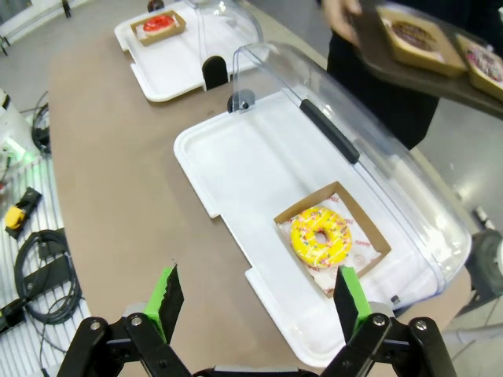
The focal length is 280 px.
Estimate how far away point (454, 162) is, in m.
1.63
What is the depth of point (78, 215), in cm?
45.6
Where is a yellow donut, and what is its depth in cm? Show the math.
Position in the image: (315, 220)
Edge pixels: (321, 207), (321, 268)
Apparent span = 268 − 207 = 61 px
Real span ≈ 9.1 cm
Distance = focal length × real span / apparent span = 280 × 9.1 / 61 = 41.8 cm
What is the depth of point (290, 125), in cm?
53.9
